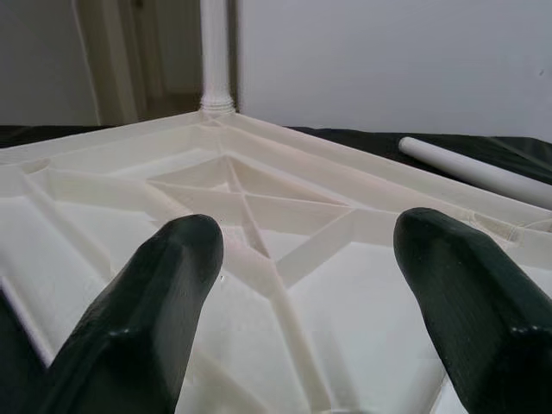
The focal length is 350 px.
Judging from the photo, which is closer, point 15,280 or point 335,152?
point 15,280

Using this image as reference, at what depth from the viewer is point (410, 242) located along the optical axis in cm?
9.4

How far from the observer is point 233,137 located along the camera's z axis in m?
0.457

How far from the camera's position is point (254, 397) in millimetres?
150

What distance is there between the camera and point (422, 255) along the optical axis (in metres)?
0.086

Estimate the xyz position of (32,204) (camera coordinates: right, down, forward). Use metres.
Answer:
(-0.198, -0.001, 0.281)

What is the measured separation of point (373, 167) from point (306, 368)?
0.745ft

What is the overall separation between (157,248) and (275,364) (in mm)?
119

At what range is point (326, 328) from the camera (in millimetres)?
192

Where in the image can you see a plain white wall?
(388, 60)

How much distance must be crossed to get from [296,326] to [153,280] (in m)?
0.140

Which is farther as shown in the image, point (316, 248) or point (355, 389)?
point (316, 248)

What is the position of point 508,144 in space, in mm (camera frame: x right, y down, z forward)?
(375, -102, 569)

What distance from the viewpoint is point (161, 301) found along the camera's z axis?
62 mm

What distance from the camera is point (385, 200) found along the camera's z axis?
0.320 m

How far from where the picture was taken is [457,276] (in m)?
0.071

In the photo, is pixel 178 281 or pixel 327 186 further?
pixel 327 186

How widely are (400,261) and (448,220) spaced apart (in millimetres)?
21
